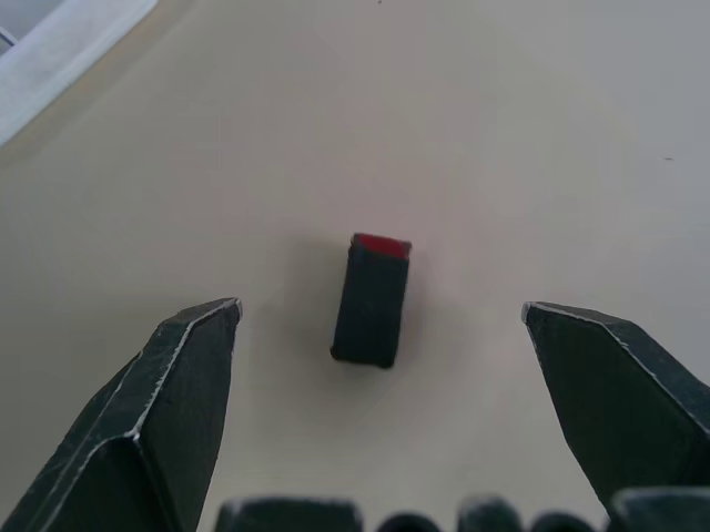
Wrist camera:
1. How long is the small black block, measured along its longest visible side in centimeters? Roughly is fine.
3
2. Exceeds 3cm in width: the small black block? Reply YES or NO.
NO.
